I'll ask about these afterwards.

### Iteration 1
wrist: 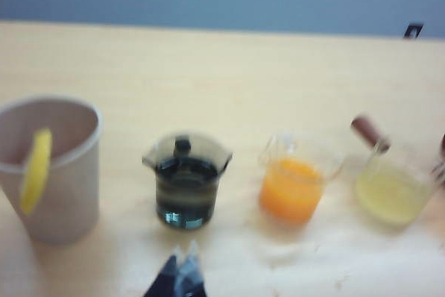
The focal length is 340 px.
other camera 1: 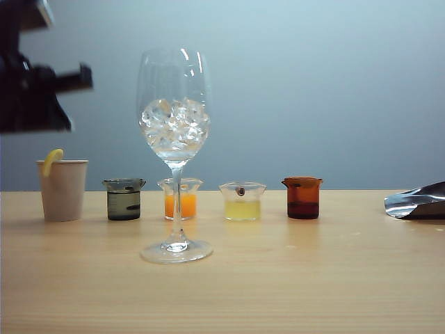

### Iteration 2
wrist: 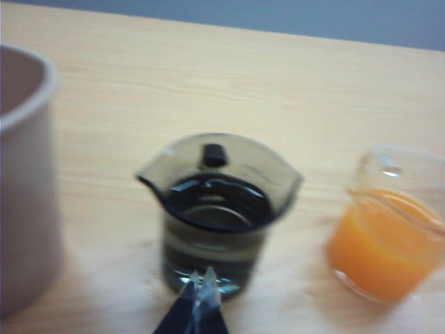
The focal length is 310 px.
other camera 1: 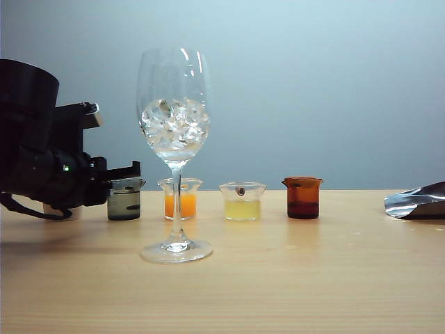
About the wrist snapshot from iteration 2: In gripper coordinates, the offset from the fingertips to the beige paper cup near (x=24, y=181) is 2.2 inches left, 1.0 inches up and 0.9 inches forward.
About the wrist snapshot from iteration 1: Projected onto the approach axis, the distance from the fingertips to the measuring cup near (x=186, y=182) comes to 5.3 inches.
